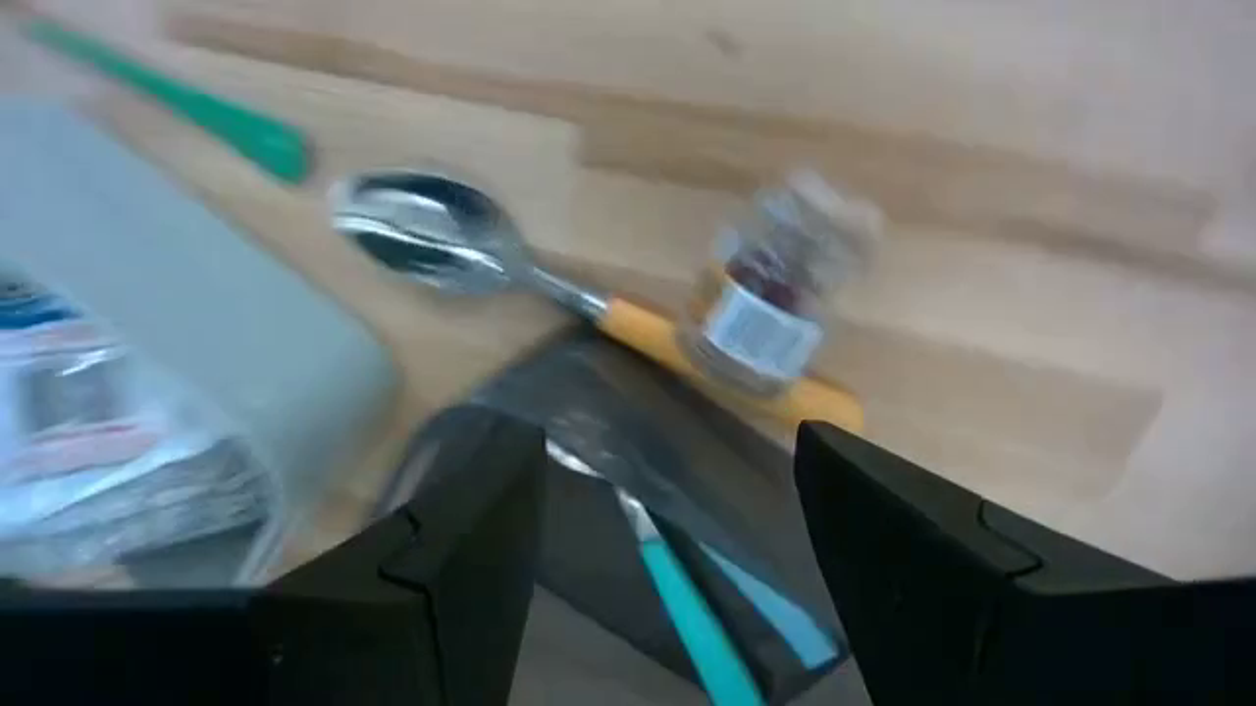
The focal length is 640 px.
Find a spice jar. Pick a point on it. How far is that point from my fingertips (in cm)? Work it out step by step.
Where the fingertips would meet: pixel (686, 459), depth ≈ 10.9 cm
Spice jar: pixel (821, 228), depth ≈ 19.9 cm
Ahead = object depth - fingertip depth = 19.9 - 10.9 = 9.0 cm
Right of the fingertips ≈ 5.1 cm
Down from the fingertips ≈ -5.6 cm
Straight-line distance = sqrt(ahead^2 + right^2 + down^2) = sqrt(9.0^2 + 5.1^2 + (-5.6)^2) = 11.8 cm
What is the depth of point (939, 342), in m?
0.20
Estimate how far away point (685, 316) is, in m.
0.21
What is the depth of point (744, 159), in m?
0.20
